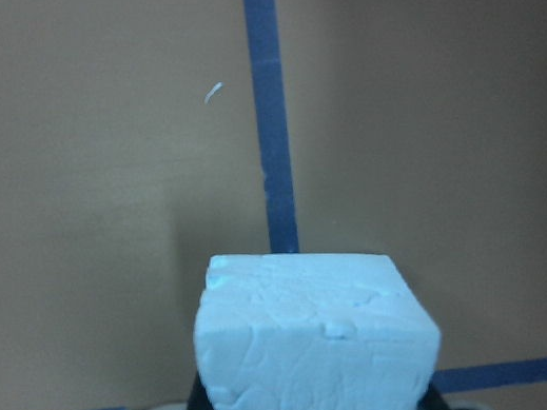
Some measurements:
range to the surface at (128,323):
0.174 meters
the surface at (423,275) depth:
0.175 meters
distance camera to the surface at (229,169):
0.165 meters
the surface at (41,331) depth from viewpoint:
0.174 meters
